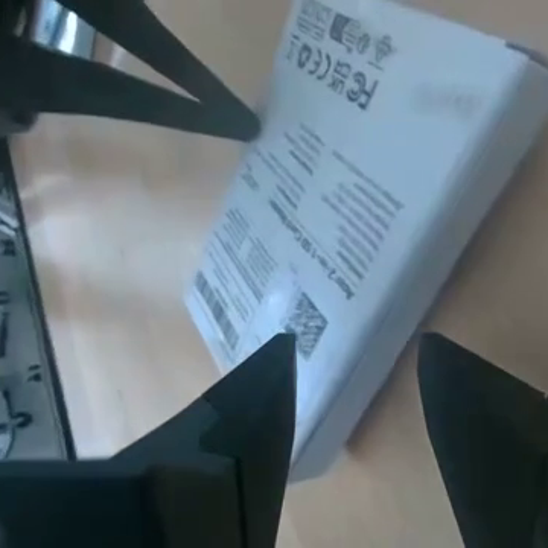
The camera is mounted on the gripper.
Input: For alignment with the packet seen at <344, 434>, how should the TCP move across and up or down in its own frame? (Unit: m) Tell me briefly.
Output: Shift 0.004 m to the left and 0.029 m down.
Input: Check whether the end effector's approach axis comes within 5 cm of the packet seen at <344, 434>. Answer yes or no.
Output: yes
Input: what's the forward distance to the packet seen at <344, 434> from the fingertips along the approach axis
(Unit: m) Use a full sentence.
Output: Depth-wise, along the approach, the packet seen at <344, 434> lies in front of the fingers by 0.010 m.
